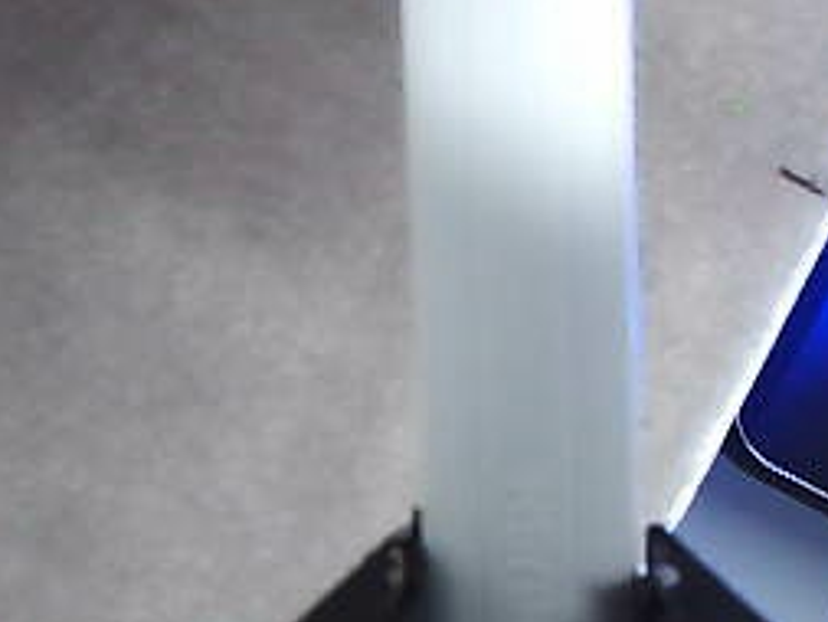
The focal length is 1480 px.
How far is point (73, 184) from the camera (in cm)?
25.6
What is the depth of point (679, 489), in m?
0.257
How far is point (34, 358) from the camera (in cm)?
26.0
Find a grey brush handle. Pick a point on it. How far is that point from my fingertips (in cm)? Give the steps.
Where the fingertips would meet: pixel (530, 576), depth ≈ 13.3 cm
Grey brush handle: pixel (515, 142), depth ≈ 10.9 cm
Ahead = object depth − fingertip depth = 10.9 − 13.3 = -2.4 cm
Right of the fingertips ≈ -0.1 cm
Down from the fingertips ≈ -3.7 cm
Straight-line distance = √(ahead² + right² + down²) = √((-2.4)² + (-0.1)² + (-3.7)²) = 4.4 cm
